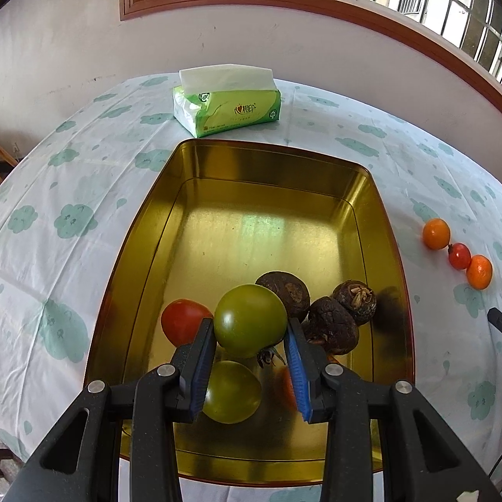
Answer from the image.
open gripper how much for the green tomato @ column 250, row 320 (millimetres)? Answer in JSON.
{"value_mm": 35}
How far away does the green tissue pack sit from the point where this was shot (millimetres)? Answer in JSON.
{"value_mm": 251}
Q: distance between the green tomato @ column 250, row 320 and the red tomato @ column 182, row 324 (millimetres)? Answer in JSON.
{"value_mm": 49}
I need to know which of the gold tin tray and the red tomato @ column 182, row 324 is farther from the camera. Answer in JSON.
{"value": "gold tin tray"}
